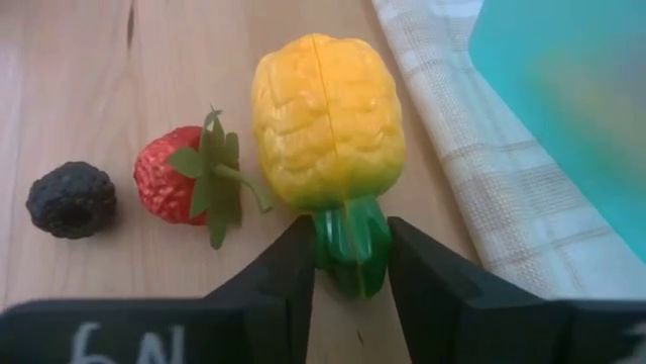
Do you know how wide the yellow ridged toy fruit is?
Around 1.6 inches across.
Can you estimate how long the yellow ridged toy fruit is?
Looks like 3.1 inches.
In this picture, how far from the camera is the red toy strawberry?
Its depth is about 3.8 inches.
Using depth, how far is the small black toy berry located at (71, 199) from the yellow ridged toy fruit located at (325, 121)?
It's about 3.2 inches.
